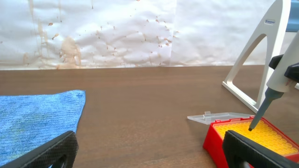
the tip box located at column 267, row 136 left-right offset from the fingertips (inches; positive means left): -8.0
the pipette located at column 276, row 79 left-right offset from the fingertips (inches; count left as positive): -6.9
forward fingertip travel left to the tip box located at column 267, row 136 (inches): 5.5
